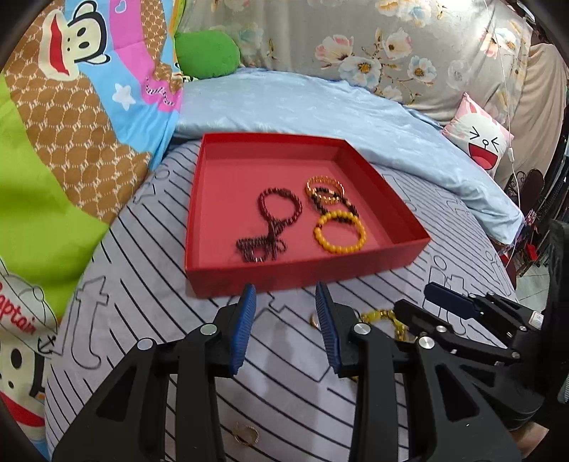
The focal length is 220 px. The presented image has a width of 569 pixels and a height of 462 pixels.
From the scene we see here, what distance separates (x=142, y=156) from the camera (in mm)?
288

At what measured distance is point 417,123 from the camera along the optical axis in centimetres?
80.7

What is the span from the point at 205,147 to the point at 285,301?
0.829 ft

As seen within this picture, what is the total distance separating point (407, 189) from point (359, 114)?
1.125 feet

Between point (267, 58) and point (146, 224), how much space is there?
104.8 cm

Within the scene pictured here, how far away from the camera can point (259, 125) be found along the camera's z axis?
0.37 meters

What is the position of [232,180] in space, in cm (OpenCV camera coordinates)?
(-7.4, -7.1, 29.5)

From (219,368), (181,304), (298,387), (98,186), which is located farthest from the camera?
(98,186)

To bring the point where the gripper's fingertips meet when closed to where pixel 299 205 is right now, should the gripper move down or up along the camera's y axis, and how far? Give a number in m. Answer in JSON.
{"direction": "up", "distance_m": 0.067}

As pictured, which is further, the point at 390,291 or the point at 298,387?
the point at 390,291

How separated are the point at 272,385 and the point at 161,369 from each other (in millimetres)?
107

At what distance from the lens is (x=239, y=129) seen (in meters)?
0.36

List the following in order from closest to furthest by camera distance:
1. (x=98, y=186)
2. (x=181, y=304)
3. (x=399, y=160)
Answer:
(x=181, y=304) < (x=98, y=186) < (x=399, y=160)

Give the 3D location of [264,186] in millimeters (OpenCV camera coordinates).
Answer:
(-27, -61, 296)

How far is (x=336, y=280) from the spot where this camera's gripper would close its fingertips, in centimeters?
9.0

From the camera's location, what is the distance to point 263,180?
1.005 feet

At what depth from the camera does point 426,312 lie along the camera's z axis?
4.86 inches

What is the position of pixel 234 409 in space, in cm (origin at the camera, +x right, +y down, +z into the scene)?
(-3.7, 13.1, 11.7)

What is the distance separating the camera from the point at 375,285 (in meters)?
0.21

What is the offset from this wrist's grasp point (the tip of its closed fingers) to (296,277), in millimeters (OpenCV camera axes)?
(10, 3, 48)

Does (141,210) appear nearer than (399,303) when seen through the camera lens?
No

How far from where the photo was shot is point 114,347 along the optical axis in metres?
0.12

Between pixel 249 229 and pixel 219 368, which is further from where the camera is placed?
pixel 249 229

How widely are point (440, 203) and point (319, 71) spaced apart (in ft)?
3.04

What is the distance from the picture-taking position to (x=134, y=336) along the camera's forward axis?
5.34 inches

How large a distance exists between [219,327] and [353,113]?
0.66 m

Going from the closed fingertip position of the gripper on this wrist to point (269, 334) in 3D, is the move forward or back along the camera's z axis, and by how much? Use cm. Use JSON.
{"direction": "forward", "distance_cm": 3.5}
